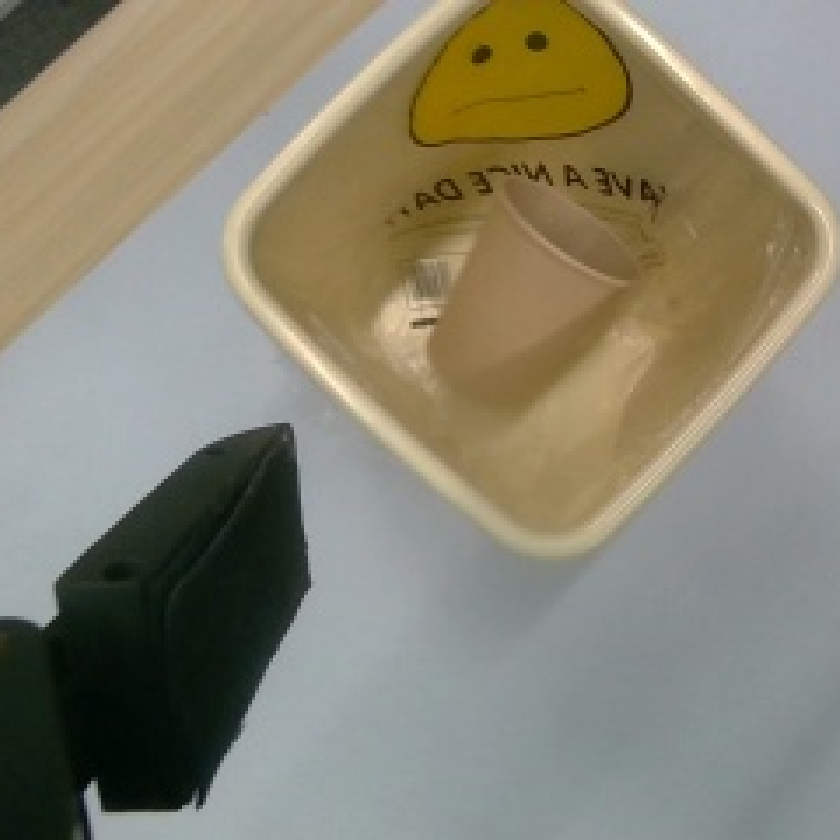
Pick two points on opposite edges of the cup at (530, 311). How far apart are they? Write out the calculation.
Actual span: about 9.9 cm
Opposite edges: (490, 400), (577, 209)
Span in the image = sqrt((577 - 490)^2 + (400 - 209)^2) = 210 px
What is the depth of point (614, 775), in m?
0.380
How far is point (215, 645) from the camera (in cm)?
7.6
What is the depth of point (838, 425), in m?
0.400
